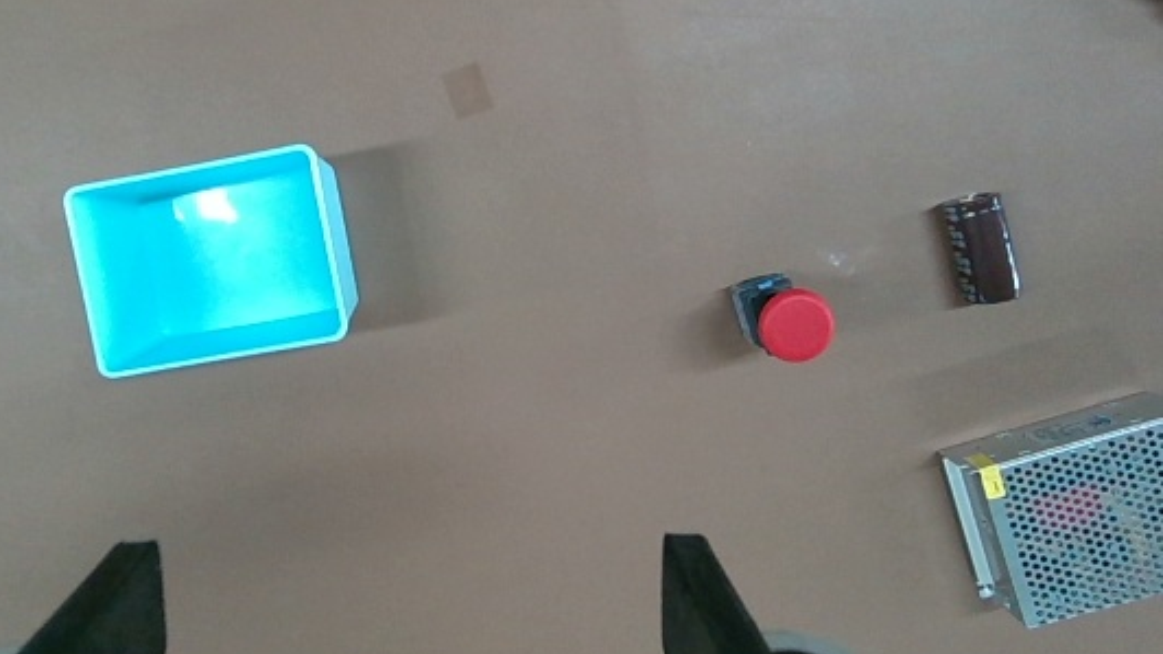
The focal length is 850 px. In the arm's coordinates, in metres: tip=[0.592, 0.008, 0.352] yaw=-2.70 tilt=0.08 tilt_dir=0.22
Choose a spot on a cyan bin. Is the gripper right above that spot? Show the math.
Cyan bin: pixel (213, 261)
Going straight down, the gripper lands at: (497, 295)
Offset right in the image ≈ -0.178 m
Offset up in the image ≈ 0.024 m
Image right, in the arm's axes = (cos(yaw), sin(yaw)) = (cos(-2.70), sin(-2.70)) = (-0.904, -0.427)
Image up, in the arm's axes = (-sin(yaw), cos(yaw)) = (0.427, -0.904)
Move = offset right × image right + offset up × image up = -0.178 × (-0.904, -0.427) + 0.024 × (0.427, -0.904) = (0.171, 0.054) m
Target = tip + move = (0.592, 0.008) + (0.171, 0.054) = (0.763, 0.062) m
Distance to move = √(0.171² + 0.054²) = 0.179 m
Lined up (within 0.02 m)? 0.179 ≥ 0.02, so no
